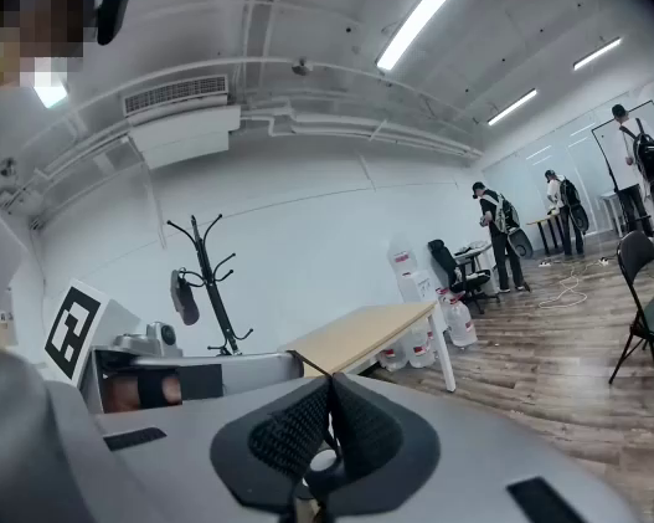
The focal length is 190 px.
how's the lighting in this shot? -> bright, from ceiling strip lights
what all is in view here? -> A black coat stand with a cap on it, a light wood table, large water bottles, chairs, a few people with backpacks, and a dark gripper in front.
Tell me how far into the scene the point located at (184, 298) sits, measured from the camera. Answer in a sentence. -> The camera is 92 cm from the point located at (184, 298).
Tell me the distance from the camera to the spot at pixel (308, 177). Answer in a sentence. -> Its depth is about 233 cm.
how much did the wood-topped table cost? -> can't tell from a photo
